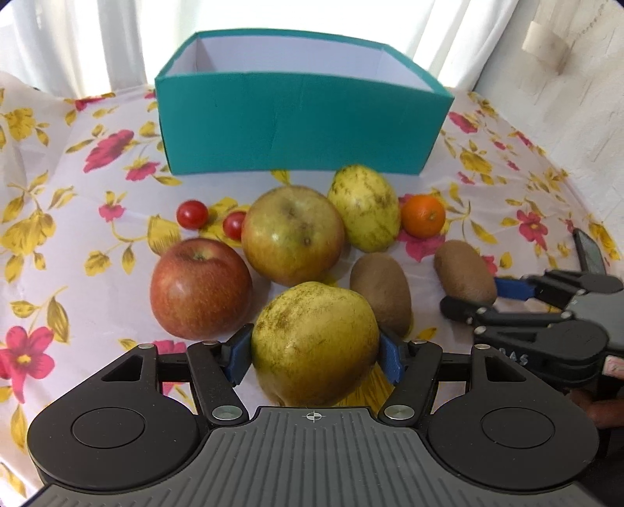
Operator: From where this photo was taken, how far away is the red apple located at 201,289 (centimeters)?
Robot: 15 centimetres.
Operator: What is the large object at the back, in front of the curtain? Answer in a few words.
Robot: An open teal box
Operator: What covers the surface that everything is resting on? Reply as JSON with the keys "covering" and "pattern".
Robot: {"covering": "cloth", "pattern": "pink and yellow flowers"}
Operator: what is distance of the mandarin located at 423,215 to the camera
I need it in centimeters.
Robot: 24 centimetres.
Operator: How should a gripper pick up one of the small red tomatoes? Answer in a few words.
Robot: Gently, with a light squeeze
